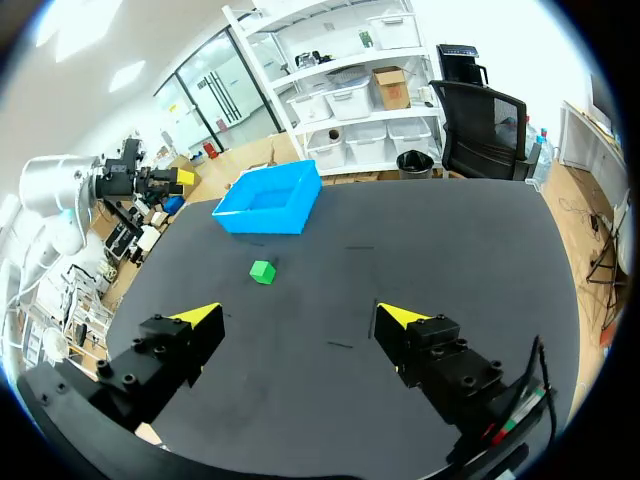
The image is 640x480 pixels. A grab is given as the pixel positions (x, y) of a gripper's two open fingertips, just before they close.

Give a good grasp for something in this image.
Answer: [[257, 292], [274, 259]]

